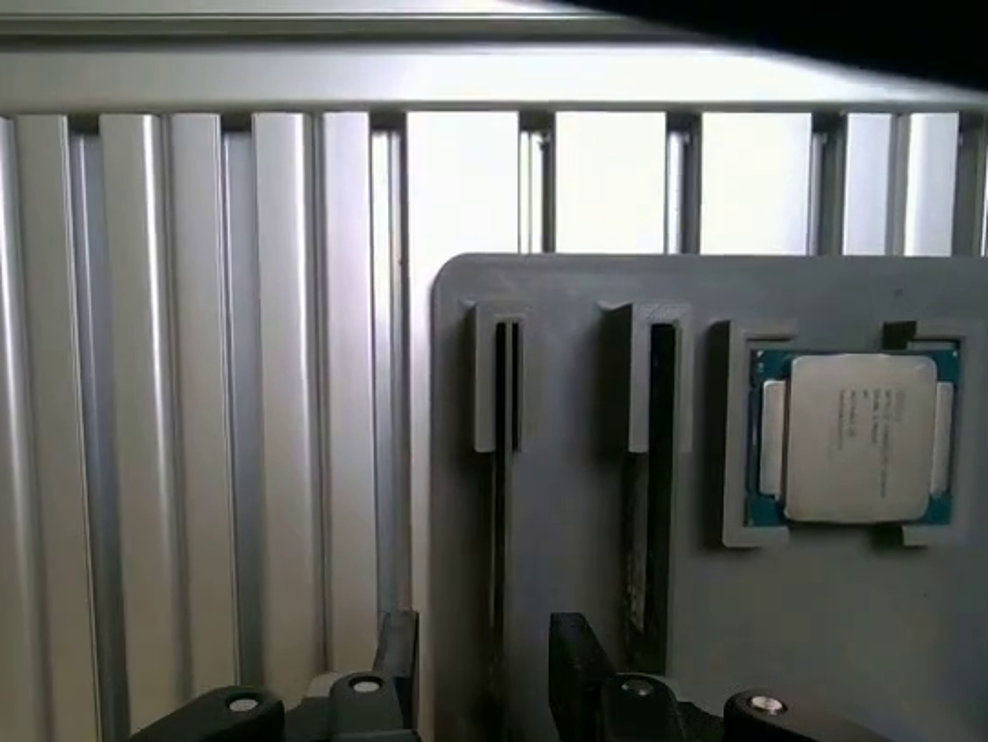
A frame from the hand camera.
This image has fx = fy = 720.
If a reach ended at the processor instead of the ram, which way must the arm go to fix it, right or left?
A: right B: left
B
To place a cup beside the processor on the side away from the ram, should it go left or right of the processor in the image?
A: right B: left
A
